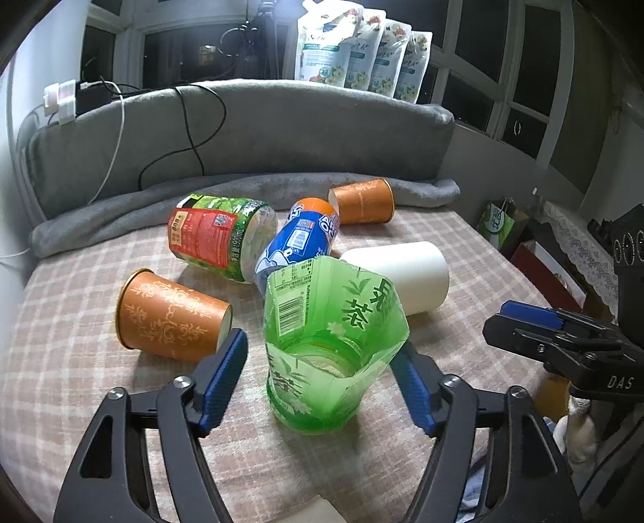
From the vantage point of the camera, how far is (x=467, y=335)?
0.774 ft

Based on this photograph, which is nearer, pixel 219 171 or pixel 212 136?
pixel 212 136

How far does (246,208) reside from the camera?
216mm

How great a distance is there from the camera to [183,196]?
315mm

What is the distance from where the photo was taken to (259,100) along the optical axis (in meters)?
0.292

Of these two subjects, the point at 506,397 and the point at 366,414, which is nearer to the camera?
the point at 506,397

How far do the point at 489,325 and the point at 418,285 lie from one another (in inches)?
3.80

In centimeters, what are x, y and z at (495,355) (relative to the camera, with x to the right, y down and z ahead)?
(20.2, 10.0, 21.6)

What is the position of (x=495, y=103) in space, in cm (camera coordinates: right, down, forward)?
(135.1, -124.5, 119.5)

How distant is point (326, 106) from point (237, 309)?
322mm

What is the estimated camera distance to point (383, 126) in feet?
1.252

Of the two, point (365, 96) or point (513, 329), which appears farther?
point (365, 96)

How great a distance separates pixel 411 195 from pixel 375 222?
12.4 cm

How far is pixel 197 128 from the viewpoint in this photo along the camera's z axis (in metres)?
0.283

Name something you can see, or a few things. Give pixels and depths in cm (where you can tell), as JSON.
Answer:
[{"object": "white cup", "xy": [407, 274], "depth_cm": 20.6}, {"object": "blue bottle cup", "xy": [298, 243], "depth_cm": 21.7}, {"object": "red-green bottle cup", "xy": [217, 237], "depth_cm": 20.8}, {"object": "orange paper cup", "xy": [169, 316], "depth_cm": 15.2}, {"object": "grey cushion", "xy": [242, 129], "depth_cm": 31.3}, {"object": "green cut-bottle cup", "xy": [330, 346]}]

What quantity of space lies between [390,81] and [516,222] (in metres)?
0.548

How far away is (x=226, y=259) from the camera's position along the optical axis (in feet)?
0.694

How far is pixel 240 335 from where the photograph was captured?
0.355 feet
